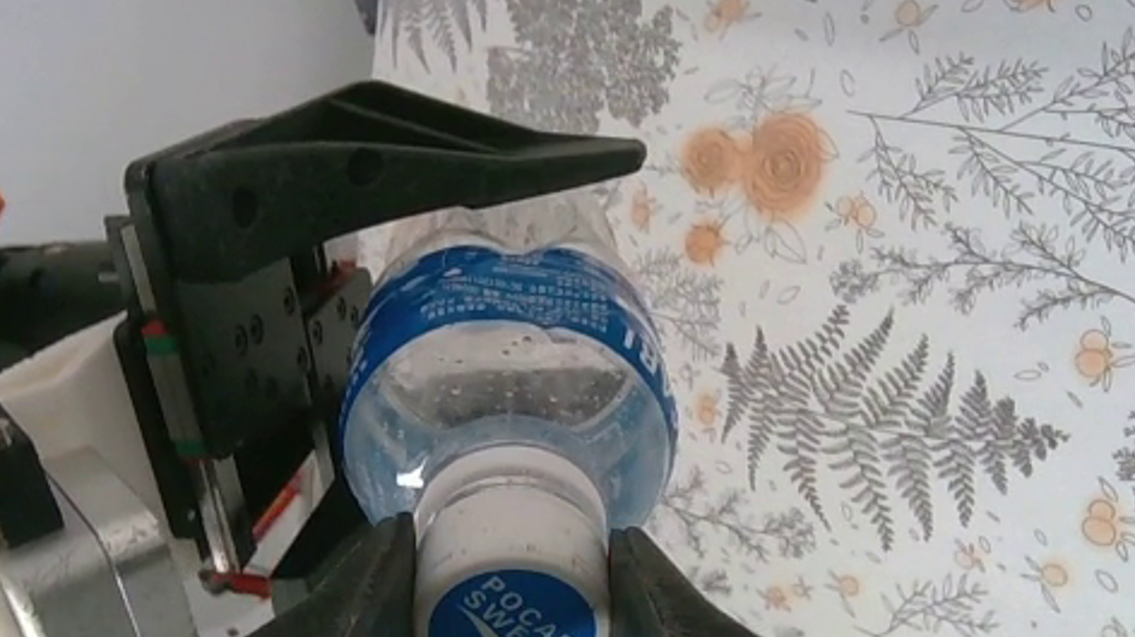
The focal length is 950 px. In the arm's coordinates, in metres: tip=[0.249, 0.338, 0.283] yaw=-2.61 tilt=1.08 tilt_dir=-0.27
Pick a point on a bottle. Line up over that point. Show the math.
Bottle: at (508, 419)
Where the gripper would land: (515, 538)
Error right in the image ~ -0.018 m
Error up in the image ~ 0.014 m
Image right, in the arm's axes = (cos(yaw), sin(yaw)) = (cos(-2.61), sin(-2.61)) = (-0.862, -0.507)
Image up, in the arm's axes = (-sin(yaw), cos(yaw)) = (0.507, -0.862)
Move = error right * image right + error up * image up = -0.018 * (-0.862, -0.507) + 0.014 * (0.507, -0.862) = (0.023, -0.003) m
New position = tip + move = (0.249, 0.338) + (0.023, -0.003) = (0.272, 0.335) m
Distance to move = sqrt(0.023**2 + (-0.003)**2) = 0.023 m
Lined up to begin with (within 0.02 m)? 0.023 >= 0.02, so no
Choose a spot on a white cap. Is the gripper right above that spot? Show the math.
White cap: at (508, 518)
Where the gripper would land: (515, 538)
Error right in the image ~ 0.007 m
Error up in the image ~ 0.006 m
Image right, in the arm's axes = (cos(yaw), sin(yaw)) = (cos(-2.61), sin(-2.61)) = (-0.862, -0.507)
Image up, in the arm's axes = (-sin(yaw), cos(yaw)) = (0.507, -0.862)
Move = error right * image right + error up * image up = 0.007 * (-0.862, -0.507) + 0.006 * (0.507, -0.862) = (-0.003, -0.009) m
New position = tip + move = (0.249, 0.338) + (-0.003, -0.009) = (0.246, 0.329) m
Distance to move = sqrt((-0.003)**2 + (-0.009)**2) = 0.009 m
Lined up (within 0.02 m)? 0.009 < 0.02, so yes
